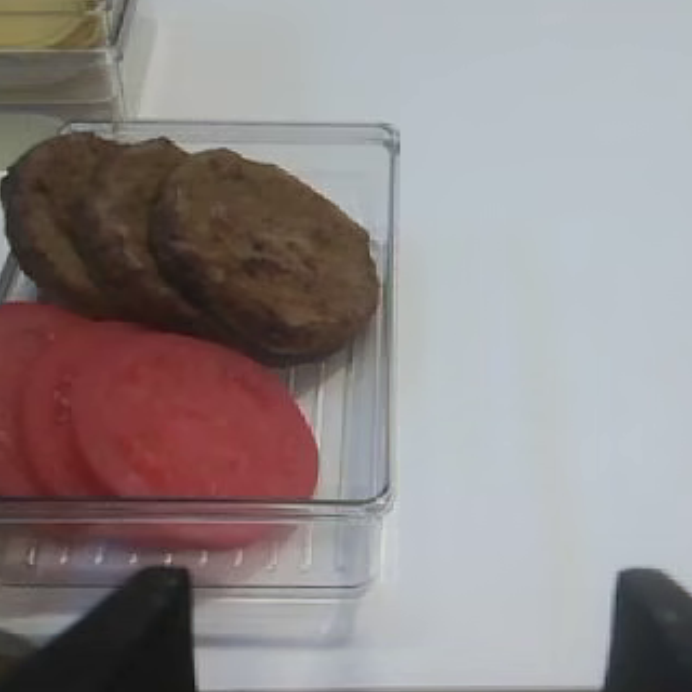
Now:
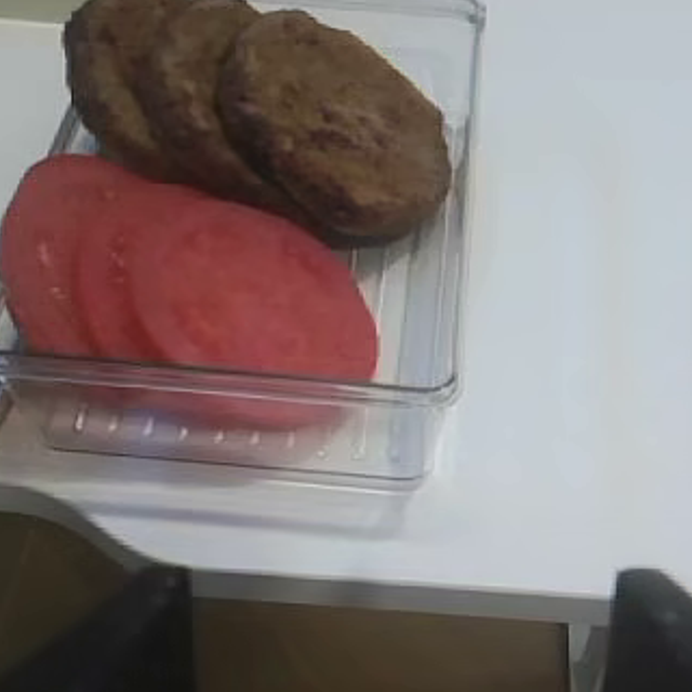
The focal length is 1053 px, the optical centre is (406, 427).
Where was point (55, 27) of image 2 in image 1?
out of view
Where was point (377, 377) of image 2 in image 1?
[319, 490]
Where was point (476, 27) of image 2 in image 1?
[392, 150]
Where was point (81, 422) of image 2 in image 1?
[32, 558]
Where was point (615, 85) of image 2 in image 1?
[530, 192]
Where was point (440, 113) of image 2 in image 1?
[365, 232]
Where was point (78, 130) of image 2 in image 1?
[18, 278]
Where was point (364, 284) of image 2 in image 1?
[302, 400]
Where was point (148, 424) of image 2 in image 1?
[98, 554]
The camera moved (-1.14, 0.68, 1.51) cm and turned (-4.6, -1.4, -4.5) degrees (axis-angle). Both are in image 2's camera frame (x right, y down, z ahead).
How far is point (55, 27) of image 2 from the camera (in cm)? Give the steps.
Match in image 1: out of view, so can't triangulate
Depth by eye ≈ 45.2 cm
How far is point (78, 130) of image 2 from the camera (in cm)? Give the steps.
Match in image 1: (18, 278)
Lens distortion: small
With the camera's turn undone = (18, 278) rotated by (4.6, 1.4, 4.5) degrees = (57, 163)
Shift in y = 163 − 130 = 33 px
Pixels from centre = 163 − 427 = -264 px
Depth = (focal length × move down − pixels from centre × move ahead) / shift = (1053 × 0.68 − (-264) × 1.51) / 33 = (716.04 − (-398.64)) / 33 = 1114.68 / 33 = 33.8 cm
